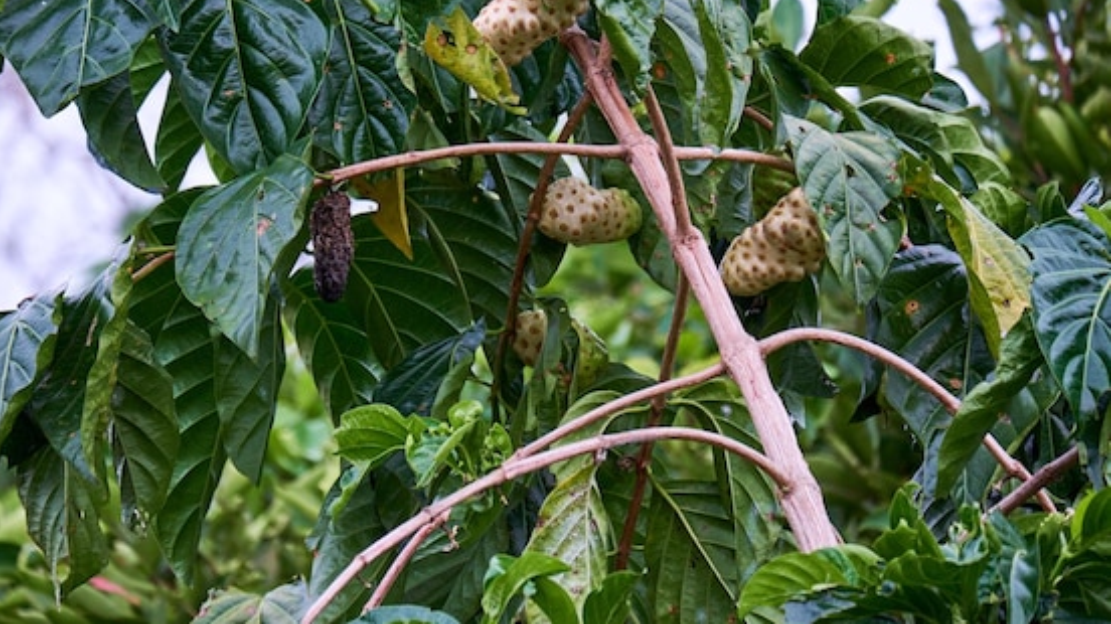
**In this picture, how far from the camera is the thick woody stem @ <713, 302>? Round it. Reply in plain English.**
That's 1.6 m.

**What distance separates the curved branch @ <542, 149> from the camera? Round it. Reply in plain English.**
1.6 m from the camera.

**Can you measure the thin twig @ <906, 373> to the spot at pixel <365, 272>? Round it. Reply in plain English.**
About 0.5 m, straight-line.

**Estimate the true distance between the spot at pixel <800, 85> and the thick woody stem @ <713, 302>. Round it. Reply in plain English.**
Roughly 0.3 m.

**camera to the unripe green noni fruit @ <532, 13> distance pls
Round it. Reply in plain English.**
The unripe green noni fruit @ <532, 13> sits about 1.7 m away.

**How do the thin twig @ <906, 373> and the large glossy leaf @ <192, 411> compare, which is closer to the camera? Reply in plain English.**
The closer one is the thin twig.

